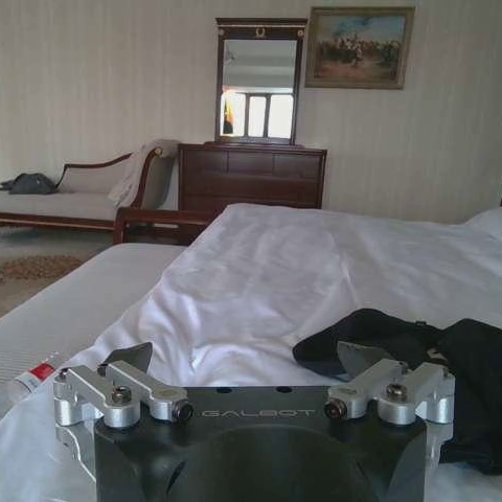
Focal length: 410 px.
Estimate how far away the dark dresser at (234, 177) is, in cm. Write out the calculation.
True size ≈ 112.6 cm
Edges: (179, 177), (323, 177)
Apparent size = 323 − 179 = 144 px
Depth = focal length × true size ÷ apparent size = 410 × 112.6 ÷ 144 = 320.6 cm
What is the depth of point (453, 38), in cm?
319.8
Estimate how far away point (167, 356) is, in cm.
56.4
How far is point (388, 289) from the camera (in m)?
0.847
